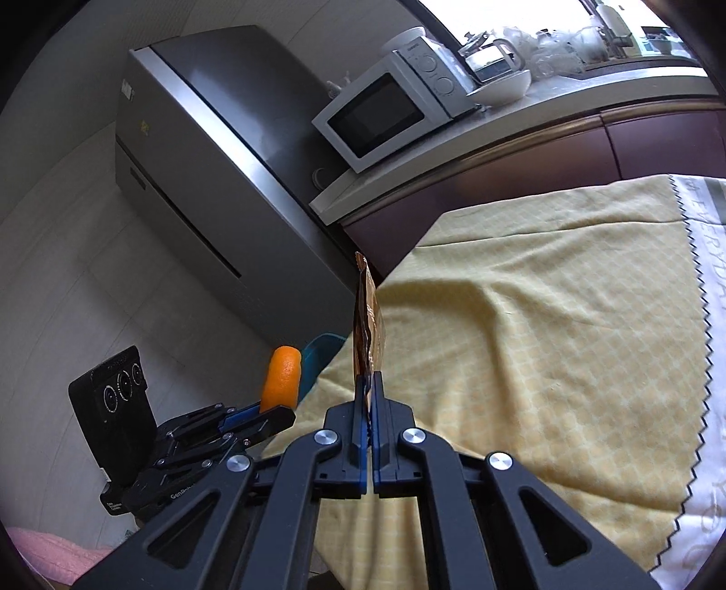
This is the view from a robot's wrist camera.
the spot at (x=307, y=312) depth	40.7 inches
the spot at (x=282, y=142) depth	27.7 inches
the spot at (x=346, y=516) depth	6.7 inches
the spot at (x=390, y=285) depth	13.3 inches
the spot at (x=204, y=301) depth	52.5 inches
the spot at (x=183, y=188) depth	29.6 inches
